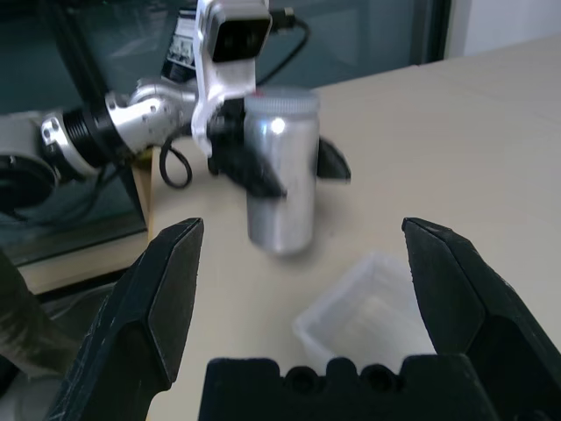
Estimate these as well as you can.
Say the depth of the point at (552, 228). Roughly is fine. 34 centimetres
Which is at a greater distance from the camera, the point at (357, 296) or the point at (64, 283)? the point at (64, 283)
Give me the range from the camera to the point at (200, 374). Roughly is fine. 26 centimetres
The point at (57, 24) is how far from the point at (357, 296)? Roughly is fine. 96 centimetres
